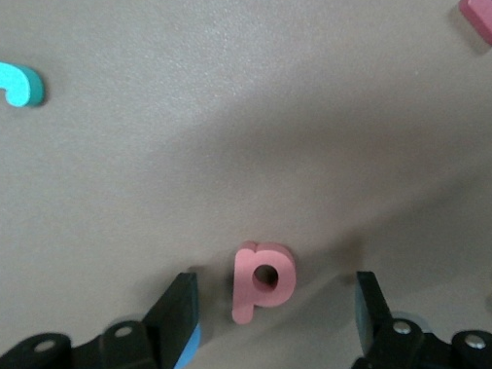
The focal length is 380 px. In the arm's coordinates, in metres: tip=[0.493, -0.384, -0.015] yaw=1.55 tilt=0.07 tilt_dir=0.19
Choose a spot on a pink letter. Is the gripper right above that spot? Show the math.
Pink letter: at (252, 292)
Going straight down, the gripper lands at: (275, 288)
Offset right in the picture ~ -0.008 m
Offset up in the picture ~ 0.004 m
Picture right, in the arm's axes = (cos(yaw), sin(yaw)) = (cos(1.55), sin(1.55)) = (0.021, 1.000)
Picture up, in the arm's axes = (-sin(yaw), cos(yaw)) = (-1.000, 0.021)
Move = offset right * picture right + offset up * picture up = -0.008 * (0.021, 1.000) + 0.004 * (-1.000, 0.021) = (-0.004, -0.008) m
Goal = tip + move = (0.493, -0.384) + (-0.004, -0.008) = (0.489, -0.392) m
Length of the move = sqrt((-0.004)**2 + (-0.008)**2) = 0.009 m
Lined up (within 0.02 m)? 0.009 < 0.02, so yes
